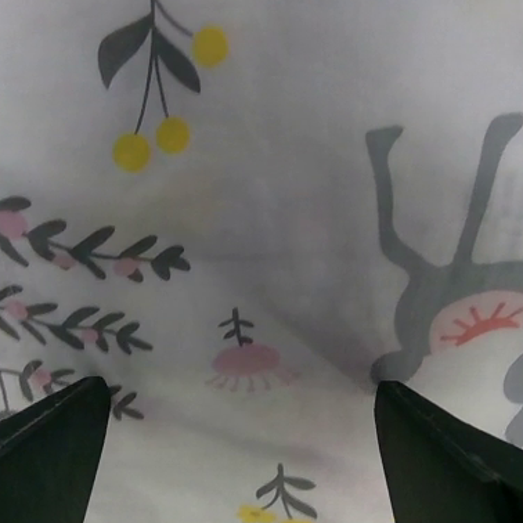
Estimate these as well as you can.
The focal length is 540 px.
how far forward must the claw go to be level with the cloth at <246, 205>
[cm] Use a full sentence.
The along-axis distance from the fingertips to the cloth at <246, 205> works out to 1.6 cm.
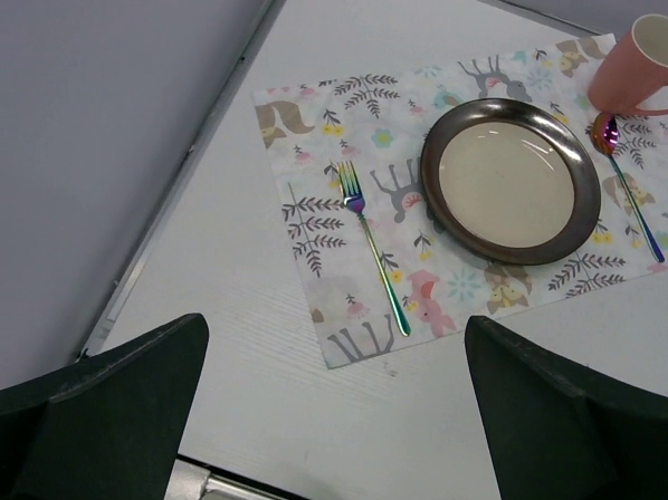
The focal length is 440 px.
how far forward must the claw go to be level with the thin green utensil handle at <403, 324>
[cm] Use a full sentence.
The along-axis distance from the fingertips to the thin green utensil handle at <403, 324> works out to 17.6 cm.
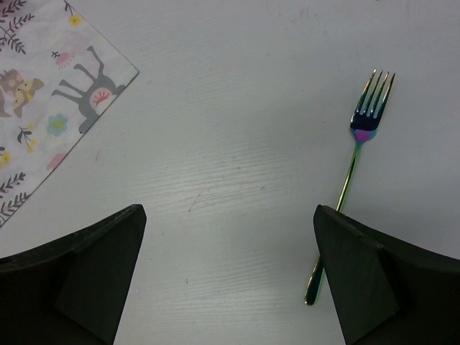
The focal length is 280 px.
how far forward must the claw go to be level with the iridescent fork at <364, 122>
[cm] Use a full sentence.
The along-axis distance from the fingertips to the iridescent fork at <364, 122> works out to 11.5 cm.
